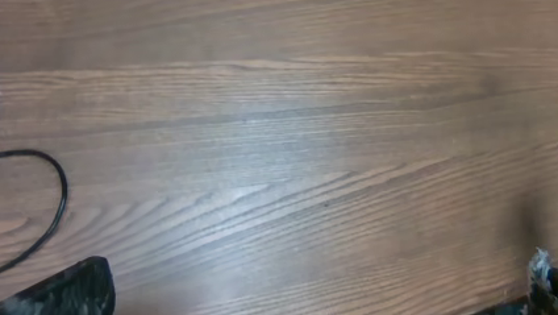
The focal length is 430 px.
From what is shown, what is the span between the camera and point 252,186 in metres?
0.518

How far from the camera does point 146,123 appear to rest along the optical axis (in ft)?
1.678

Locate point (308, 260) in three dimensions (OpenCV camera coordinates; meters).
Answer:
(0.036, 0.120, 0.510)

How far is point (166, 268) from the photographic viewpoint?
1.570 feet

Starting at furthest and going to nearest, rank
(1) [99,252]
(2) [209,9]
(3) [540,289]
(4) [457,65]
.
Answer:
(4) [457,65] → (2) [209,9] → (1) [99,252] → (3) [540,289]

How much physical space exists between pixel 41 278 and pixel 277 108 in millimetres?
308

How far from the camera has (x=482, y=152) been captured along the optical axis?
0.595 meters

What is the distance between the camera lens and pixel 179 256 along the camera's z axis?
19.06 inches

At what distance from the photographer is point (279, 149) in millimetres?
535

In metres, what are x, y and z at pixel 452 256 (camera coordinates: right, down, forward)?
(0.228, 0.130, 0.547)

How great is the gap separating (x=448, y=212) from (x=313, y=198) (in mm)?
189

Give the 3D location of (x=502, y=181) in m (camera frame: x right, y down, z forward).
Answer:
(0.324, 0.035, 0.590)

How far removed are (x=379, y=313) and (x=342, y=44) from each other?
1.169 ft

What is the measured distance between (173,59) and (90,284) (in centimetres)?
47.5

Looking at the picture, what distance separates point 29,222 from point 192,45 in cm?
26.3

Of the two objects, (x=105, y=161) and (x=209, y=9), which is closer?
(x=105, y=161)

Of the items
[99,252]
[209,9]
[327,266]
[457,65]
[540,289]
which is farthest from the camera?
[457,65]

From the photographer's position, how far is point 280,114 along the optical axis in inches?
21.54

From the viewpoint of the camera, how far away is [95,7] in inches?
20.99

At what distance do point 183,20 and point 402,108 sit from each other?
314 millimetres

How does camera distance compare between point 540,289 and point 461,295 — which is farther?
point 461,295

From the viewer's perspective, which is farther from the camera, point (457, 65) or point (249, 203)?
point (457, 65)

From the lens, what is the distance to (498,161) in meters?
0.597
